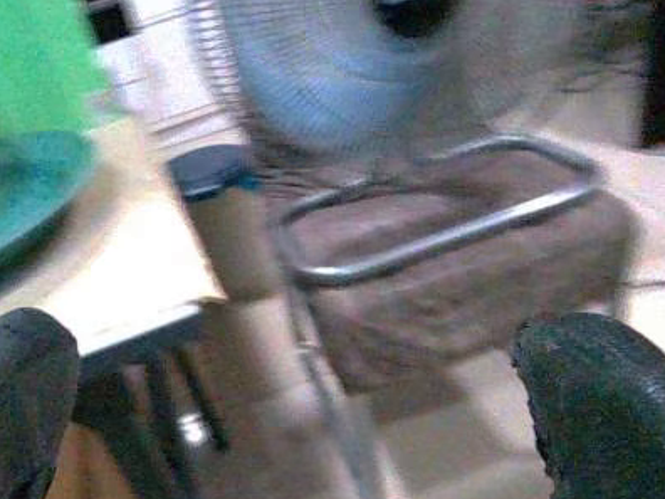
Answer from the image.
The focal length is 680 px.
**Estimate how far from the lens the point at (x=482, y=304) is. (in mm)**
The depth is 809 mm.

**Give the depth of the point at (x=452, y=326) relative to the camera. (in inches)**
31.9 in or so.

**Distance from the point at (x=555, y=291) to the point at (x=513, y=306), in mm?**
Approximately 52 mm.

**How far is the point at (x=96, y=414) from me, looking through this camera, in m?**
The point at (x=96, y=414) sits about 0.348 m away.

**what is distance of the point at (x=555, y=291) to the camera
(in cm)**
That's 83.0 cm.

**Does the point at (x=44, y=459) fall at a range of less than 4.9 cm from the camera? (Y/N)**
N

